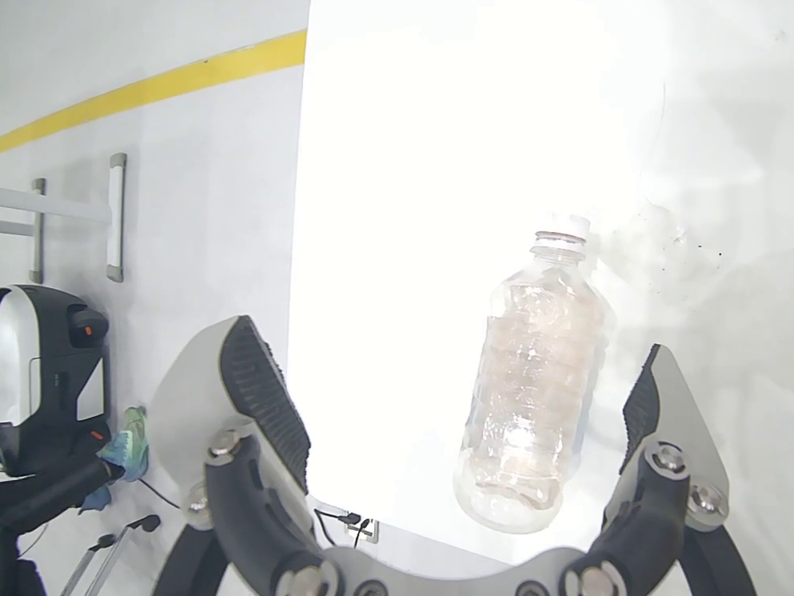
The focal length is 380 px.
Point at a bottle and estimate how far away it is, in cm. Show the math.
Position in the image: (545, 318)
Opposite edges: (502, 531), (567, 217)
Size in the image = √((567 − 502)² + (531 − 217)²) = 321 px
Real size ≈ 18.1 cm
Distance from the camera = focal length × real size ÷ size in the image = 380 × 18.1 ÷ 321 = 21.4 cm
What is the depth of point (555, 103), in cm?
24.9
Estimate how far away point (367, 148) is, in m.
0.30
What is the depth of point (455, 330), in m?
0.28
